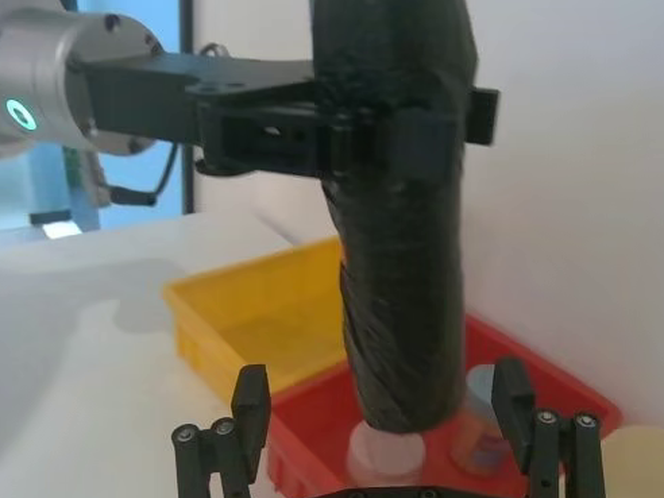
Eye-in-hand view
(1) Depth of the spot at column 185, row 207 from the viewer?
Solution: around 106.8 cm
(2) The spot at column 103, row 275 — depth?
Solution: around 61.5 cm
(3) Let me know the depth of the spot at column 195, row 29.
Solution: around 89.5 cm
